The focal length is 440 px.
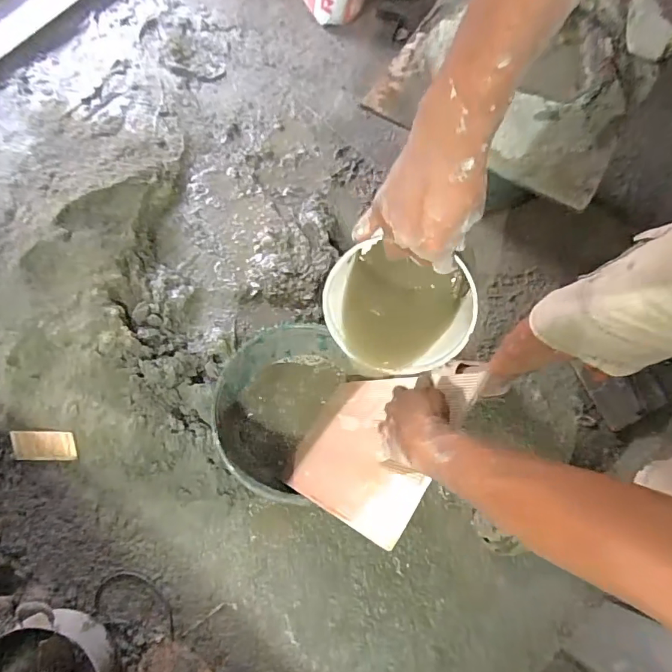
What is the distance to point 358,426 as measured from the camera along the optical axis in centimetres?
71.5

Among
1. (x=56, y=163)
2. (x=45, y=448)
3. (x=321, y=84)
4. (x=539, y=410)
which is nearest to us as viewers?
(x=45, y=448)

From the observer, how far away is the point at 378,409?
67.1 cm

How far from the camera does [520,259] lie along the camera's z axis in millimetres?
1262

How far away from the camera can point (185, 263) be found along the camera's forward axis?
120.5cm

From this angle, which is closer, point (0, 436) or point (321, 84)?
point (0, 436)

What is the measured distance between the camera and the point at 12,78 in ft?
4.581

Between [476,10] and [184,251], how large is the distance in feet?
3.399

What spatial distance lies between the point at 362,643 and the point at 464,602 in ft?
0.862

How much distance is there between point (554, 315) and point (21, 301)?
44.78 inches

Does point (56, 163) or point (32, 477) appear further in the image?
point (56, 163)

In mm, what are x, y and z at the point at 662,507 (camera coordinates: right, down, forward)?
(198, 106, 271)

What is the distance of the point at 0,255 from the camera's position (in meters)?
1.138

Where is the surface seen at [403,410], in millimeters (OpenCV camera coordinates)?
(72, 83, 474)

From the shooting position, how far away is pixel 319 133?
1.371 m

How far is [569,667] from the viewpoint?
3.291 ft

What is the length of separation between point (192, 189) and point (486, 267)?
2.783 ft

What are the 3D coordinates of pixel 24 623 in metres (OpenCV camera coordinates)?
(-0.644, 0.595, 0.818)

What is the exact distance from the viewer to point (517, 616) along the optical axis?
1.023 metres

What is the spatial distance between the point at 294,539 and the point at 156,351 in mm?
560

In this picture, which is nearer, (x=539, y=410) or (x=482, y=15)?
(x=482, y=15)

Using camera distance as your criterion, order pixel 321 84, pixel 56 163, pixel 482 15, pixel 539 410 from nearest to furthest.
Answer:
pixel 482 15 < pixel 539 410 < pixel 56 163 < pixel 321 84

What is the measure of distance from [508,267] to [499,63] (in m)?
1.013
